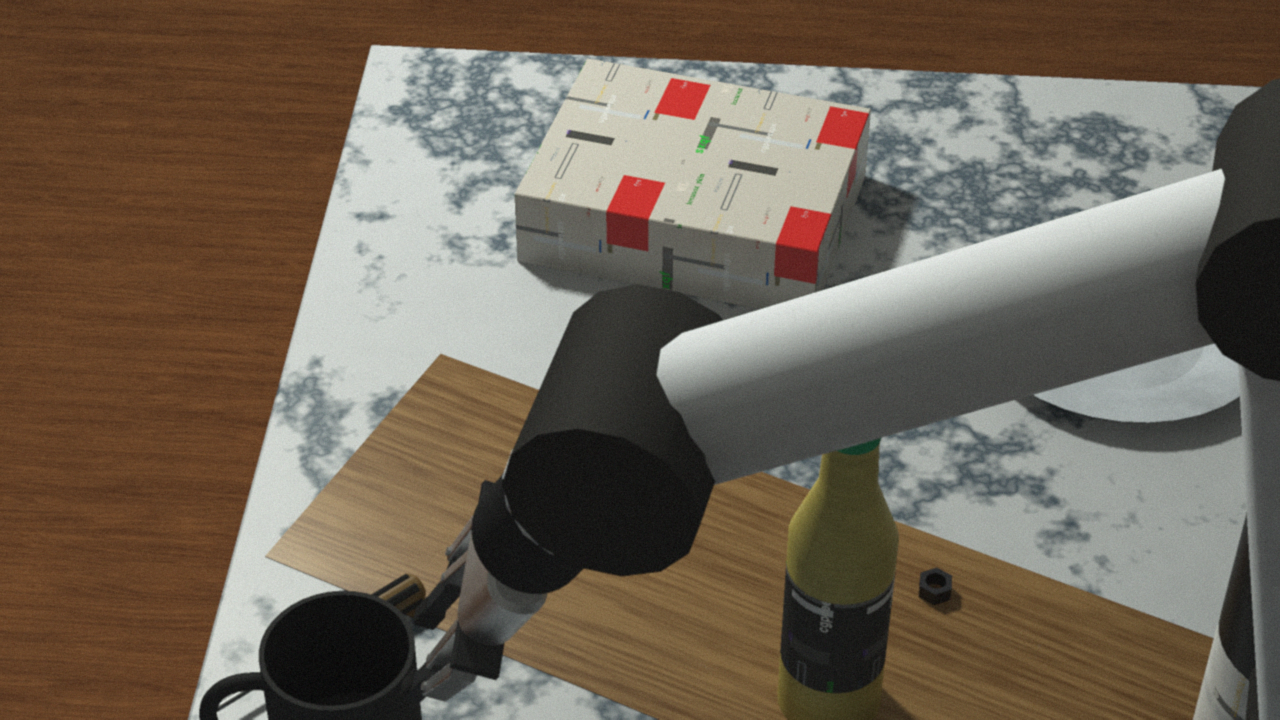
Input: Calculate the distance from the surface at 674,178 to the bottle @ 838,592. Measure in cm. Roughly is fine.
Output: About 45 cm
Input: Estimate the true distance between the surface at 220,429 and the box @ 693,186. Measure in cm. Roughly is fine.
Output: About 122 cm
Input: Which has more distance from the camera: the box @ 693,186 or the bottle @ 838,592?
Output: The box
Input: Range to the surface at 725,257? Measure in cm. Roughly is fine.
Output: About 161 cm
Input: Could you check which is nearer to the camera, the surface at 284,213 or the nut @ 936,579?
Output: The nut @ 936,579
Input: Report the depth value at the surface at 1263,199. Measure in cm. Roughly is fine.
Output: About 87 cm
Input: I need the actual distance from the surface at 284,213 to the nut @ 936,579, not the on-screen one. Measure in cm. Roughly is fine.
Output: About 172 cm
